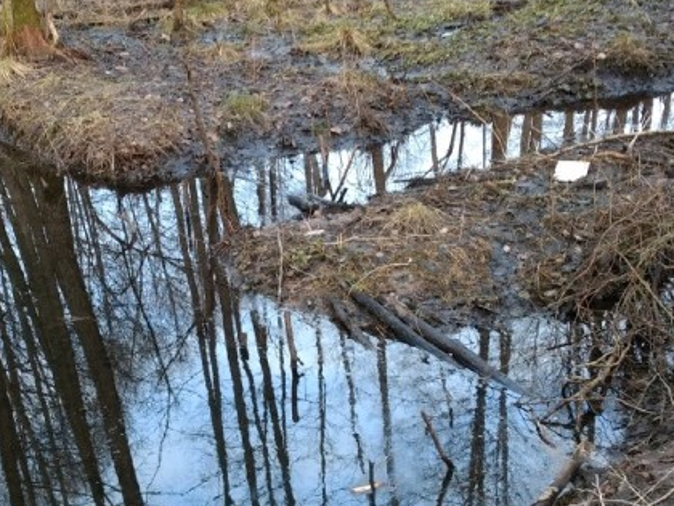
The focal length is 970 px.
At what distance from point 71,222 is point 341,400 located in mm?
4300

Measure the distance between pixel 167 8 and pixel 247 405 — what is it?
9234 mm

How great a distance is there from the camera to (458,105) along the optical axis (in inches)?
456

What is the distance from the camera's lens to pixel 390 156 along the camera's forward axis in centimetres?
1057

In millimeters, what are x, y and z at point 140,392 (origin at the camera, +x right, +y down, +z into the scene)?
(-1411, 1002, 6860)

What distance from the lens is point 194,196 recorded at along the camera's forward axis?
32.5ft

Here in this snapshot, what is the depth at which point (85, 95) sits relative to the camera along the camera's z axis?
1106cm

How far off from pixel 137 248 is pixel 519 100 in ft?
16.4

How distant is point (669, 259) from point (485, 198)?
2040mm

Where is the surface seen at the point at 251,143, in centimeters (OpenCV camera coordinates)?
(-95, -121, 1067)

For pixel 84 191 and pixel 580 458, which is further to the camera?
pixel 84 191

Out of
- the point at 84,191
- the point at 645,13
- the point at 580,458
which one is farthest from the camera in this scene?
the point at 645,13

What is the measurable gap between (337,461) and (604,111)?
6.78 m

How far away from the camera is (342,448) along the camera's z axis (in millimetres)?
6152

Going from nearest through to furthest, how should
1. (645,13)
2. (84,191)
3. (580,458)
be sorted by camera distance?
(580,458), (84,191), (645,13)

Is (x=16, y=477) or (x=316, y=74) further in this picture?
(x=316, y=74)

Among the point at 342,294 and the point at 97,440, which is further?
the point at 342,294

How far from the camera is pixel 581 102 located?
456 inches

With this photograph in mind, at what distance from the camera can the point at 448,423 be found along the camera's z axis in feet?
20.6

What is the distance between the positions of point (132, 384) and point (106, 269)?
1996mm

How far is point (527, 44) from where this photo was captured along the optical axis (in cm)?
1240

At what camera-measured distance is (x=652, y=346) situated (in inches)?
264

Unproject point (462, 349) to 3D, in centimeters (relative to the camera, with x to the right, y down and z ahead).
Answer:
(87, 67, 689)
